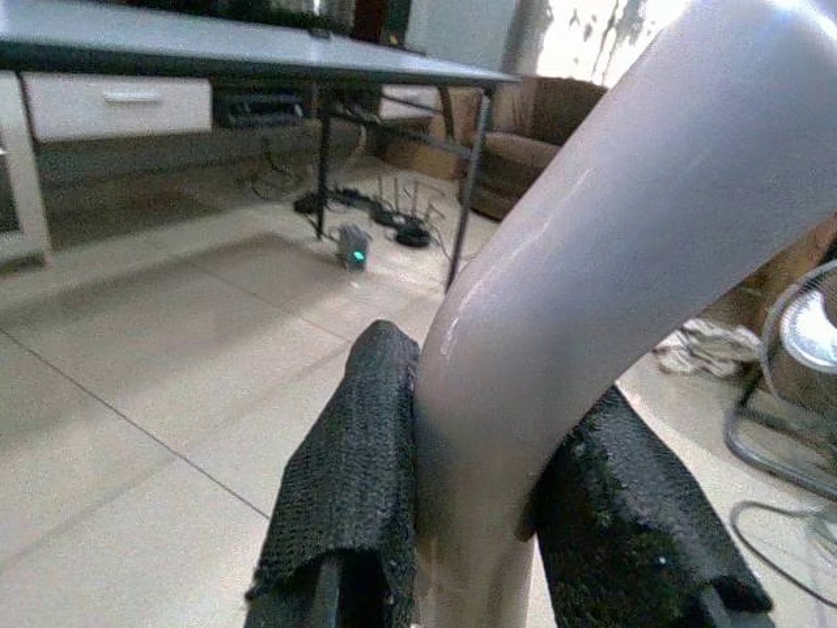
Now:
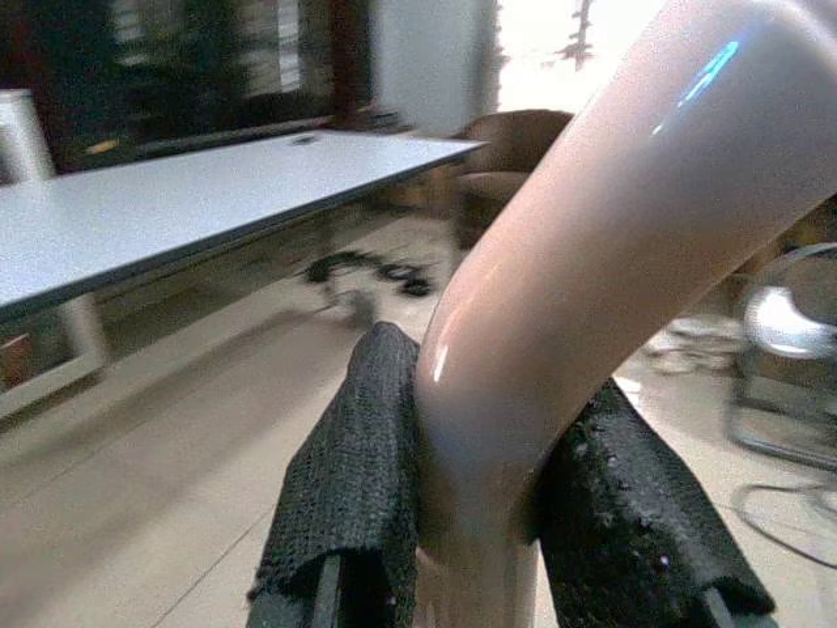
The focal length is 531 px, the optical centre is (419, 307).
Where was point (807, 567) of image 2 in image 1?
[804, 598]
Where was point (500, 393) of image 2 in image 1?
moved
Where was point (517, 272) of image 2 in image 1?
moved
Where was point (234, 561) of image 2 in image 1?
[155, 484]
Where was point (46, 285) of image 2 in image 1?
out of view
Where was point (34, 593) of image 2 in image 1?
out of view
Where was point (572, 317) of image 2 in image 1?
moved
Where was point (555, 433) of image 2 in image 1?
on the gripper
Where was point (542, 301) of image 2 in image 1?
moved
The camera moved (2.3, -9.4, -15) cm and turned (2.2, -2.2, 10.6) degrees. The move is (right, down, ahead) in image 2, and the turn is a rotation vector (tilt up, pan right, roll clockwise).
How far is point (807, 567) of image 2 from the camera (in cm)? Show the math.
Match in image 1: (804, 598)
Lens distortion: small
With the camera's turn undone = (804, 598) rotated by (-2.2, 2.2, -10.6) degrees = (896, 552)
Shift in x = 896 - 807 = 89 px
Pixels from centre = 896 - 419 = 477 px
Depth = (focal length * move right - pixels from centre * move ahead) / shift = (531 * 2.3 - 477 * (-15)) / 89 = (1221.3 - (-7155)) / 89 = 8376.3 / 89 = 94.1 cm
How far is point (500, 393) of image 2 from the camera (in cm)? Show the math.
Match in image 1: it moved, so can't triangulate
Depth: about 6.5 cm
